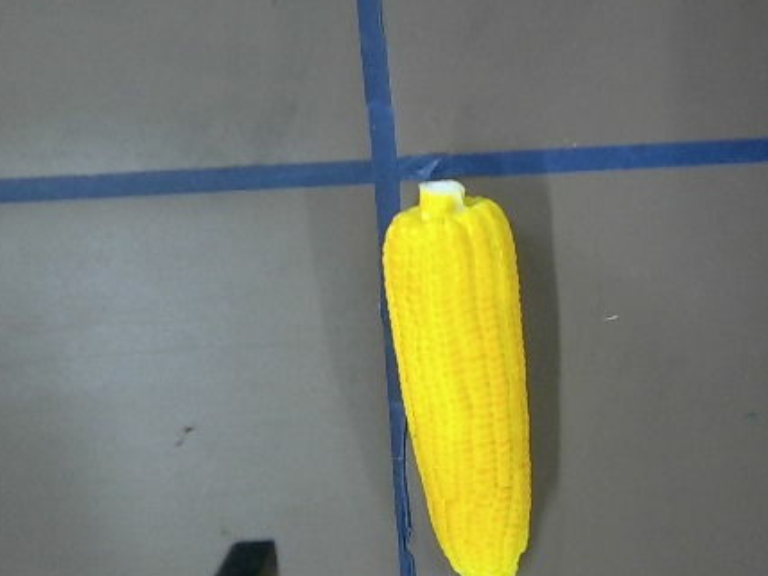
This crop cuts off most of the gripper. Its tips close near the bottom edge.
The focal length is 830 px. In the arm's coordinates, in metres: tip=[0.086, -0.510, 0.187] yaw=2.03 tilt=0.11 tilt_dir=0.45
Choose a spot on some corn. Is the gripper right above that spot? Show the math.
Corn: pixel (463, 399)
Where the gripper would land: (499, 330)
Gap right in the image ≈ -0.014 m
Gap up in the image ≈ -0.026 m
Image right, in the arm's axes = (cos(yaw), sin(yaw)) = (cos(2.03), sin(2.03)) = (-0.443, 0.896)
Image up, in the arm's axes = (-sin(yaw), cos(yaw)) = (-0.896, -0.443)
Move = gap right · image right + gap up · image up = -0.014 · (-0.443, 0.896) + (-0.026) · (-0.896, -0.443) = (0.029, -0.001) m
Target = tip + move = (0.086, -0.510) + (0.029, -0.001) = (0.115, -0.511) m
Distance to move = √(0.029² + (-0.001)²) = 0.029 m
Lined up (within 0.02 m)? 0.029 ≥ 0.02, so no
